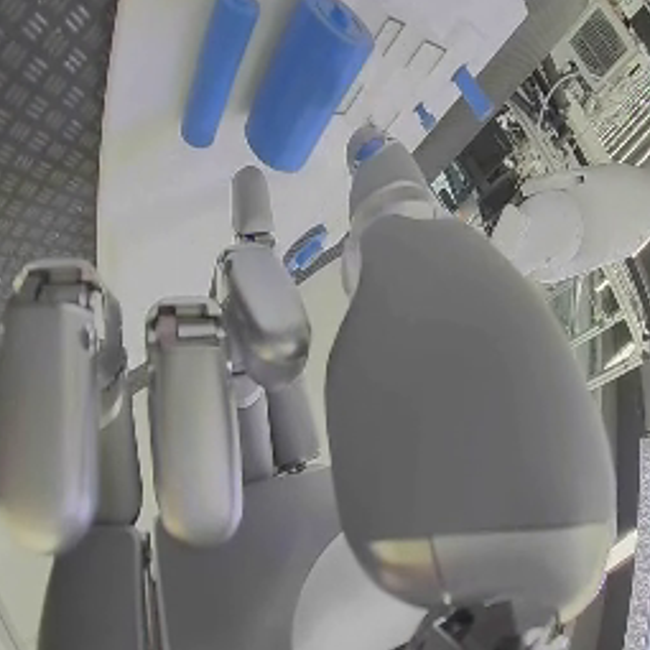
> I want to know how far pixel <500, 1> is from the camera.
20.2 cm
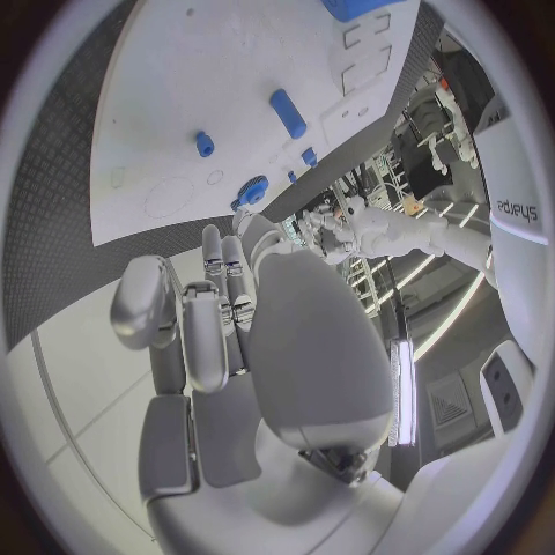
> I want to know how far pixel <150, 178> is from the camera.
11.2 cm
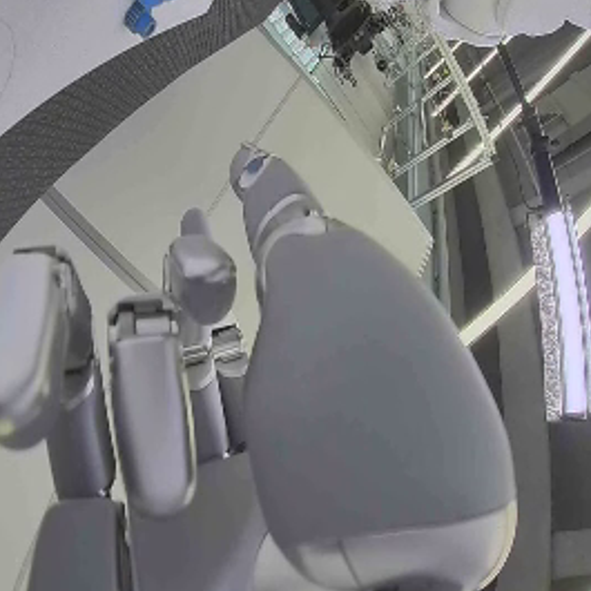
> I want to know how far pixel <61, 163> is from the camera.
24.8 cm
